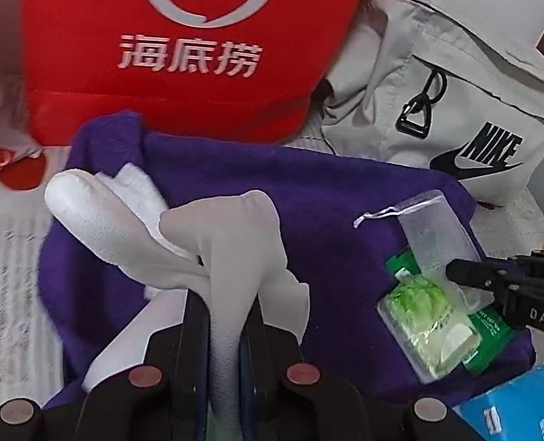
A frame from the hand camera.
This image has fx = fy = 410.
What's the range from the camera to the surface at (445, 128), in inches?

around 14 inches

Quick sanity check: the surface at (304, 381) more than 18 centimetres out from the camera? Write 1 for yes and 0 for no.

0

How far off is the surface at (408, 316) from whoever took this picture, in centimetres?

around 28 centimetres

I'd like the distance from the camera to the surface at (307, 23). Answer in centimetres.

around 26 centimetres

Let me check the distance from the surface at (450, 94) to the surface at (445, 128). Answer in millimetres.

around 33 millimetres

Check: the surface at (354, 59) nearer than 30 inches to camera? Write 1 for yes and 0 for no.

1

